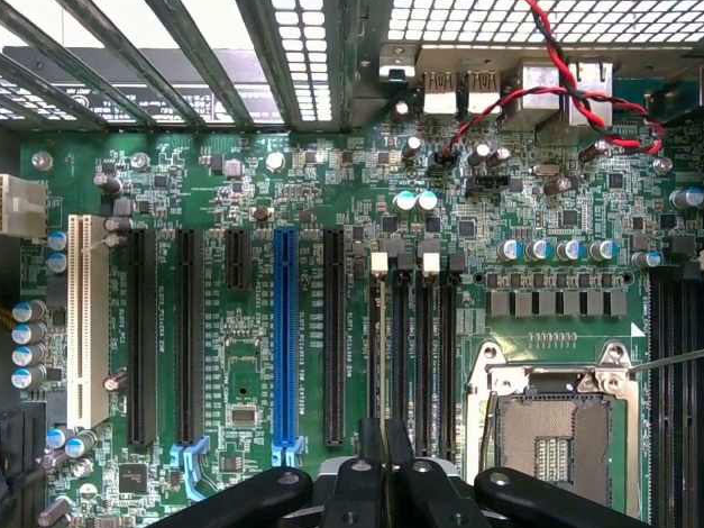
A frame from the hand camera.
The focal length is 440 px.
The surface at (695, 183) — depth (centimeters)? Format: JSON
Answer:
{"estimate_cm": 19.8}
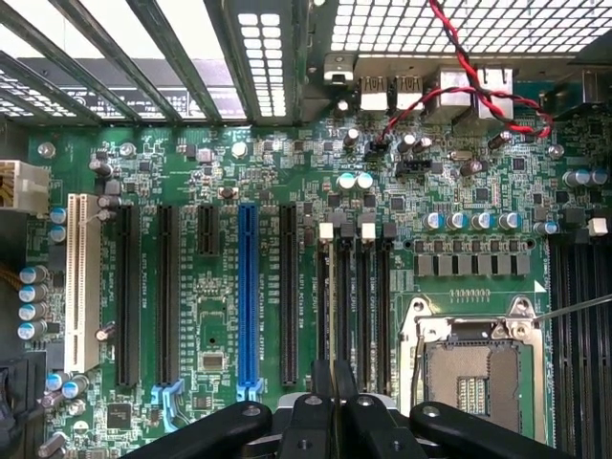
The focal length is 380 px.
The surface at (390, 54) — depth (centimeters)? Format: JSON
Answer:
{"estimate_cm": 16.7}
